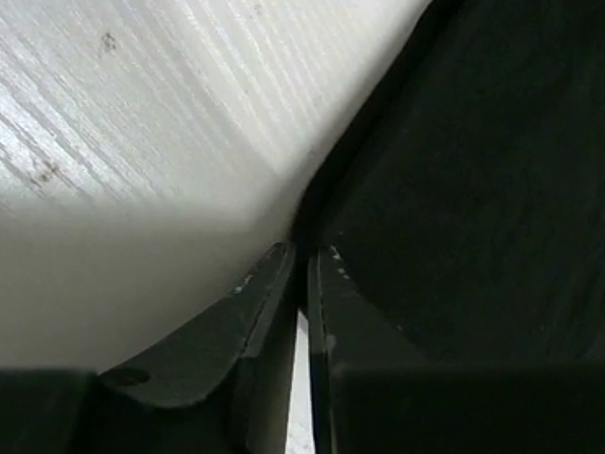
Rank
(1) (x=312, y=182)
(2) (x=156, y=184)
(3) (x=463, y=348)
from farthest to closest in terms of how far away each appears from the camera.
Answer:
(3) (x=463, y=348) → (1) (x=312, y=182) → (2) (x=156, y=184)

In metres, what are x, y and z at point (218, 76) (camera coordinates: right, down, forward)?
(-0.017, -0.030, 0.127)

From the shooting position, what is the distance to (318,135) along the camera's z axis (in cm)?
15.5

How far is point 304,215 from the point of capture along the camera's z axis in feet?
0.51

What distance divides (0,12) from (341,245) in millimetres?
95

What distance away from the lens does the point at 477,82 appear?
7.89 inches

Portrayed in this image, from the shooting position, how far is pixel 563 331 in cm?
31.7

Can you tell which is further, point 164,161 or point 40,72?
point 164,161

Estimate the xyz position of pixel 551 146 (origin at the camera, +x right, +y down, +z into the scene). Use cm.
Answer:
(10.3, -3.3, 25.9)

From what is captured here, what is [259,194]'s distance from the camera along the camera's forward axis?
0.14 metres

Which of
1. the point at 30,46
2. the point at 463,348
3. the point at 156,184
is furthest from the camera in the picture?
the point at 463,348

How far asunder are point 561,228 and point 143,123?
0.739 feet

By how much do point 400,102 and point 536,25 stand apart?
0.09 m

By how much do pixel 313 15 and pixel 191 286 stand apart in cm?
6.6

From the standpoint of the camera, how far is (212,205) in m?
0.13

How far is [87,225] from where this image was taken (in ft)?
0.37

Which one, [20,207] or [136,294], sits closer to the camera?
[20,207]

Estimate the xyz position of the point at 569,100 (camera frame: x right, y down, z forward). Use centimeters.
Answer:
(11.3, -5.4, 26.4)

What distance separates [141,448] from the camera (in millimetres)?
49

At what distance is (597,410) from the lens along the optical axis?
0.03m

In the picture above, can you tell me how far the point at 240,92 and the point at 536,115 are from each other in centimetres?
15.1

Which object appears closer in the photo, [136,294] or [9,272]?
[9,272]

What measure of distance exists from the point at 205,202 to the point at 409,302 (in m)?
0.09
